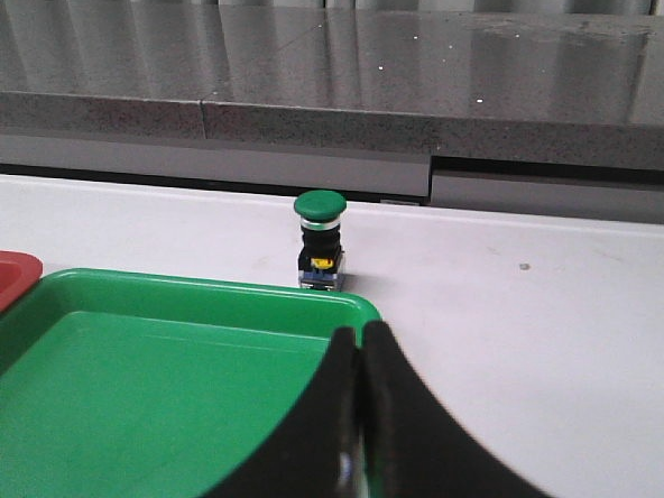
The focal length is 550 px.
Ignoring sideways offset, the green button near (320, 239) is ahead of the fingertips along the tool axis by 27 centimetres.
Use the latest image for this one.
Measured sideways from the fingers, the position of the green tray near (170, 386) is 12 centimetres to the left.
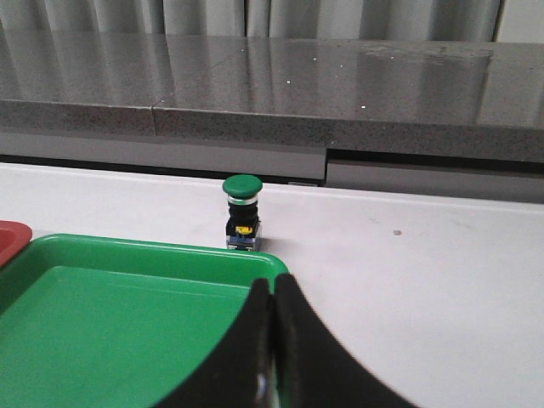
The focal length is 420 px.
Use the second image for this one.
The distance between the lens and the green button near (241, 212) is 40 centimetres.
